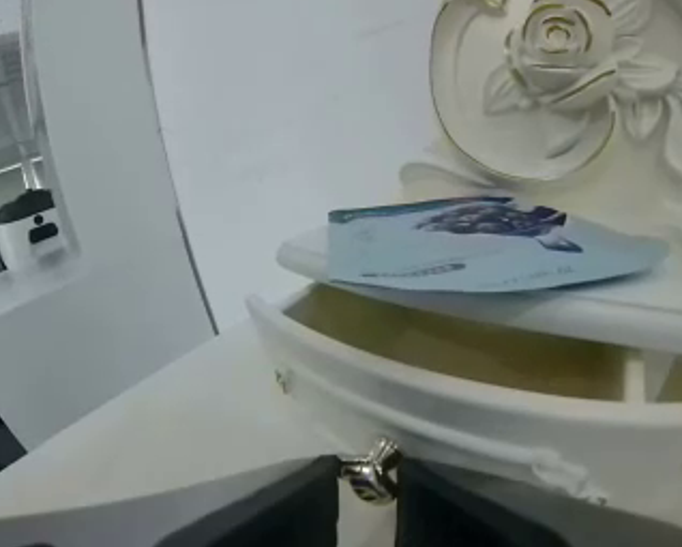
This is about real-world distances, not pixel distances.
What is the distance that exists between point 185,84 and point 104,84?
0.237m

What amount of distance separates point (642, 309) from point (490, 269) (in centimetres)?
4.6

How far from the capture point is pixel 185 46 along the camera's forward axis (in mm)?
515

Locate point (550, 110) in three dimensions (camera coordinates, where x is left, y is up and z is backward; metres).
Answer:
(-0.117, 0.095, -0.153)

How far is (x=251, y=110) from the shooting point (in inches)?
17.74

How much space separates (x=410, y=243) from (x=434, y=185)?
0.377 ft

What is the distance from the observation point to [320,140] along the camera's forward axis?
382 millimetres

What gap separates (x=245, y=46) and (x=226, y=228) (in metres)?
0.337

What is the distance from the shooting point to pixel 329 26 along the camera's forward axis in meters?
0.313

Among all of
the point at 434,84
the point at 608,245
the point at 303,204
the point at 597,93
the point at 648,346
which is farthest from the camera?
the point at 303,204

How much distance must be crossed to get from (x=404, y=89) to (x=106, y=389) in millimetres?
897

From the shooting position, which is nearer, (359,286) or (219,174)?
(359,286)

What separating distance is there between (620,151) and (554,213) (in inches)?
2.63

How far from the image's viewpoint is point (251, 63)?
41.4cm

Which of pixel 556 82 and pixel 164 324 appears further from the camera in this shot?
pixel 164 324

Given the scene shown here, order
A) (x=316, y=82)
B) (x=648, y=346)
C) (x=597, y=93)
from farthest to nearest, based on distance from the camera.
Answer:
(x=316, y=82), (x=597, y=93), (x=648, y=346)

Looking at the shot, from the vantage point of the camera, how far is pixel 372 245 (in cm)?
13.3

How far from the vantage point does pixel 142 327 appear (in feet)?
2.465

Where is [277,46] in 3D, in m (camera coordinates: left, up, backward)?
(0.084, 0.294, -0.372)

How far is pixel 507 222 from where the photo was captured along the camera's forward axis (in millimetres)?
130

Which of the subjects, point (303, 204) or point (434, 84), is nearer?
point (434, 84)

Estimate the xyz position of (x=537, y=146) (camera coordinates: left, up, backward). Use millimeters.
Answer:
(-115, 77, -167)

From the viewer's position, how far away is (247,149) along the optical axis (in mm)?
491
